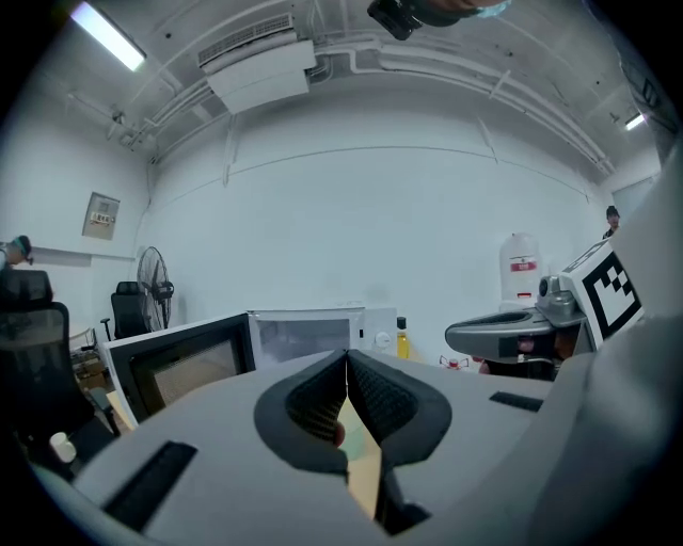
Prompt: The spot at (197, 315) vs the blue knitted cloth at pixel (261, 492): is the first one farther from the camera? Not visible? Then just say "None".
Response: None

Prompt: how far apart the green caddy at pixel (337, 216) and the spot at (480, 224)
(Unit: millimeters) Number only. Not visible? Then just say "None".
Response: None

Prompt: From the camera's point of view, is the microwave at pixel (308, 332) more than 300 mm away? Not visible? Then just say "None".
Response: Yes

